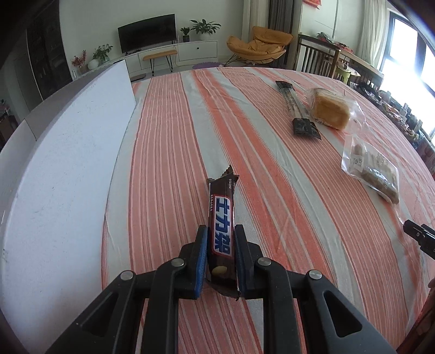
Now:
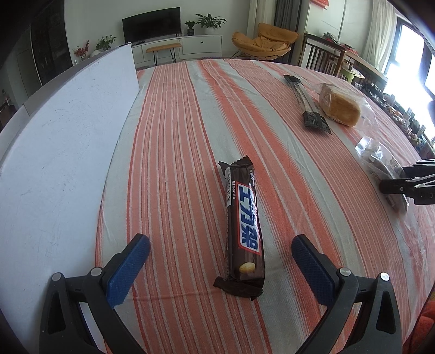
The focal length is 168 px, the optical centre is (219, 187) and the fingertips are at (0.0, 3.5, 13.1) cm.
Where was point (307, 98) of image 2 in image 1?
[297, 104]
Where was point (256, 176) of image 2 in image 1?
[244, 186]
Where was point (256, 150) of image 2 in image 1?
[245, 161]
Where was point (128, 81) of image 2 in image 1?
[124, 97]
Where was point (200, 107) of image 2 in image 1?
[193, 120]
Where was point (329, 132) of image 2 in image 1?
[319, 137]
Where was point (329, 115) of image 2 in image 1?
[320, 119]
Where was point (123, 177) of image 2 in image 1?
[123, 191]
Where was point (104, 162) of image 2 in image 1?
[106, 176]
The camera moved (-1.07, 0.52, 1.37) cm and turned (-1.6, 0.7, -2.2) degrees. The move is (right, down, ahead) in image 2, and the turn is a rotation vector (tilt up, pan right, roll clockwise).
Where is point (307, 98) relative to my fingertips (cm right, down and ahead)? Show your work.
In image 1: (297, 104)
Lens distortion: too large to triangulate
Estimated depth ≈ 22.5 cm
Right of the camera ≈ 14.7 cm
Down from the camera ≈ -14.9 cm
From the fingertips = (right, down, depth) - fingertips = (14.7, -14.9, 22.5) - (0.0, 3.5, 13.1) = (14.7, -18.4, 9.4) cm
If I closed now, would that point be between the fingertips? no
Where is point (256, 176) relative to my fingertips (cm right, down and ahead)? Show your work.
In image 1: (244, 186)
Lens distortion: small
Corrected for the turn = (244, 186) rotated by (1.6, -0.7, 2.2) degrees = (242, 182)
Shift in x = 242 - 256 = -14 px
Pixels from centre = 242 - 219 = 23 px
Depth = (focal length × move right - pixels from centre × move ahead) / shift = (168 × (-1.07) - 23 × 1.37) / (-14) = (-179.76 - 31.51) / (-14) = -211.27 / (-14) = 15.1 cm
Right of the camera = (x - centre x) × depth / focal length = (256 - 219) × 15.1 / 168 = 3.3 cm
Down from the camera = (y - centre y) × depth / focal length = (176 - 187) × 15.1 / 168 = -1.0 cm
From the fingertips = (right, down, depth) - fingertips = (3.3, -1.0, 15.1) - (0.0, 3.5, 13.1) = (3.3, -4.5, 2.0) cm
If I closed now, would that point be between the fingertips? no
